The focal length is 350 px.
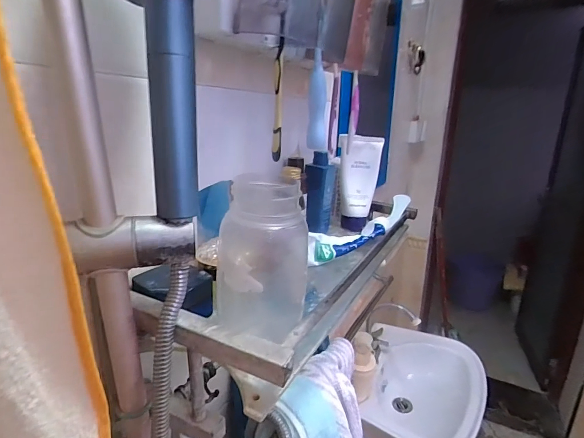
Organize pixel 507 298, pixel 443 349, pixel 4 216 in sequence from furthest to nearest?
pixel 507 298 > pixel 443 349 > pixel 4 216

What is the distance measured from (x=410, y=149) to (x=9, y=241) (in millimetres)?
1548

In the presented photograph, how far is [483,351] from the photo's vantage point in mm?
2234

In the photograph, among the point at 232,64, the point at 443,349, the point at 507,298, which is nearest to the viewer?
the point at 232,64

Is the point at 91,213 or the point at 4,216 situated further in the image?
the point at 91,213

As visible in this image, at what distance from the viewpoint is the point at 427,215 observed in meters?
1.567

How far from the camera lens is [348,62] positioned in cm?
47.3

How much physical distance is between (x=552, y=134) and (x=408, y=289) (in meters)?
0.979

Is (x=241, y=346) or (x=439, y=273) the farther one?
(x=439, y=273)

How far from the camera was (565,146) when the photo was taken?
4.928 ft

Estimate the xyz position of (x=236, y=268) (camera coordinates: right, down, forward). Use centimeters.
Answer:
(-4.3, 3.9, 27.7)

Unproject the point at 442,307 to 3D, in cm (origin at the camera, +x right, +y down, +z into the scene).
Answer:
(76.9, 45.3, 180.1)

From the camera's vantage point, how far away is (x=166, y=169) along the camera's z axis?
26.3cm

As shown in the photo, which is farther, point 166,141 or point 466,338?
point 466,338

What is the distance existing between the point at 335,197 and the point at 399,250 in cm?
109.6

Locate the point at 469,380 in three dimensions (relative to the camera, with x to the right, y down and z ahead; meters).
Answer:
(0.508, 0.462, 1.005)

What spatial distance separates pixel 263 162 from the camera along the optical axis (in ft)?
1.709

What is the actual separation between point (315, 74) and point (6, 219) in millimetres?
359

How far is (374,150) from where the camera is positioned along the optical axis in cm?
61.6

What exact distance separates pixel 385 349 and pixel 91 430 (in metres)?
1.092

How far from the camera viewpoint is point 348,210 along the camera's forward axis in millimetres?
634

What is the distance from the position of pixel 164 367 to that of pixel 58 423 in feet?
0.341

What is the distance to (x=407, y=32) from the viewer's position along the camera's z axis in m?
1.332
